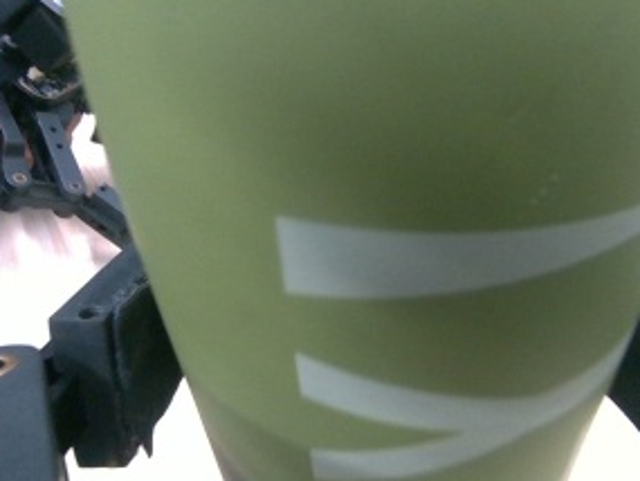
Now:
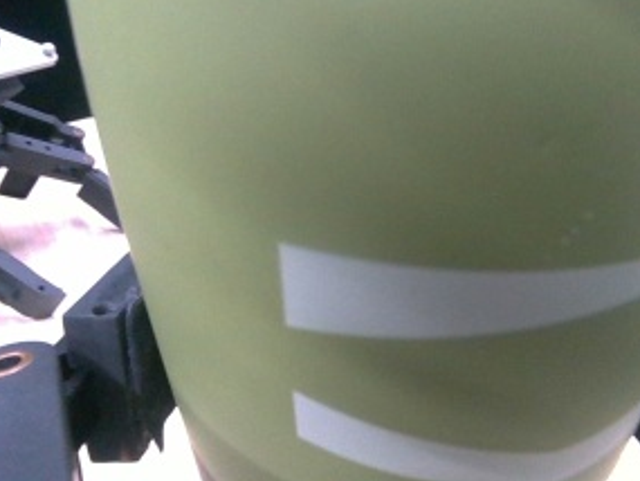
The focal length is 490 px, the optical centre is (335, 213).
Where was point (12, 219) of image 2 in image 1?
[98, 165]
